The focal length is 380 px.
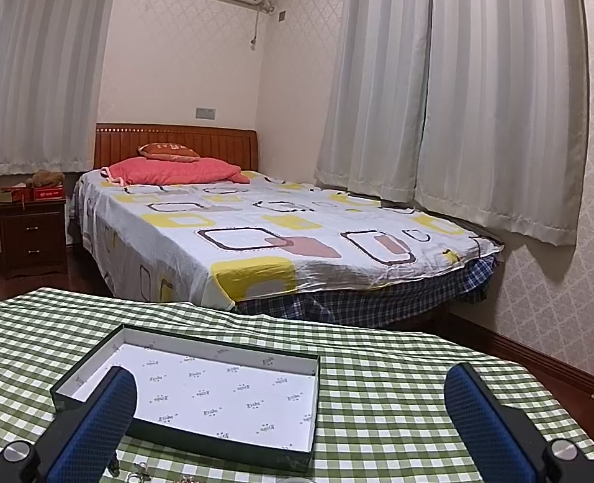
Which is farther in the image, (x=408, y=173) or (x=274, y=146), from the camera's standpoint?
(x=274, y=146)

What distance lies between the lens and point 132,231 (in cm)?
120.7

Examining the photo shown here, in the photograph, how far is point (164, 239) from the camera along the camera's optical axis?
3.205 feet

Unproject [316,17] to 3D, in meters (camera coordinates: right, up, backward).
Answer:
(0.154, 1.696, -2.518)

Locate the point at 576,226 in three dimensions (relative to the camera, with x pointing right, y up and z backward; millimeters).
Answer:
(1226, 88, -1335)

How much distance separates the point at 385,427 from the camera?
441 millimetres

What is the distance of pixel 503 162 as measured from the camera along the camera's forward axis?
1.51 meters

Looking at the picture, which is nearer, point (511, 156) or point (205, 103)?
point (511, 156)

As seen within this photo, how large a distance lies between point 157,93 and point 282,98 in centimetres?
97.8

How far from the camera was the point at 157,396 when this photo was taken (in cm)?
45.2

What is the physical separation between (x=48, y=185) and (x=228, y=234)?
1.67 m

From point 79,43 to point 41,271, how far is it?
1527 millimetres

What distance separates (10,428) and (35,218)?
2017 millimetres

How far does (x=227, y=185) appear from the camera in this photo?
2.34 meters

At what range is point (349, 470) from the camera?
363mm

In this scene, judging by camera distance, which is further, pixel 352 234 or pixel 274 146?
pixel 274 146

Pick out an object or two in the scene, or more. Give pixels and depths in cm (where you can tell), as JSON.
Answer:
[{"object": "ring", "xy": [138, 474]}, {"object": "dark green shallow box", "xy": [182, 437], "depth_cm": 35.6}]

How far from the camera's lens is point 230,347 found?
55.2 centimetres
